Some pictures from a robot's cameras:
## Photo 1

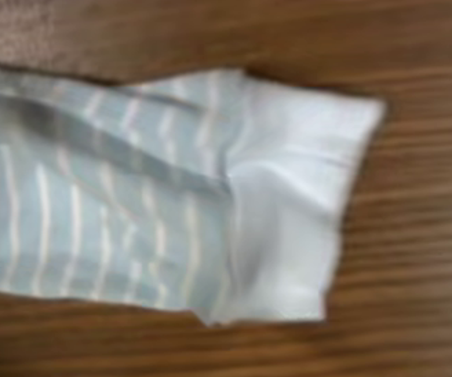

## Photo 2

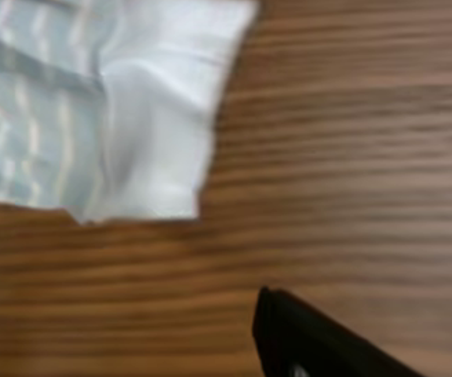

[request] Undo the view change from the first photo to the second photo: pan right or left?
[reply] left
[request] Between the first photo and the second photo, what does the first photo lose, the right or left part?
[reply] right
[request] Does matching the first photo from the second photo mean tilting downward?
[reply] no
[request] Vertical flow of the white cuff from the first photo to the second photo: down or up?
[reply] up
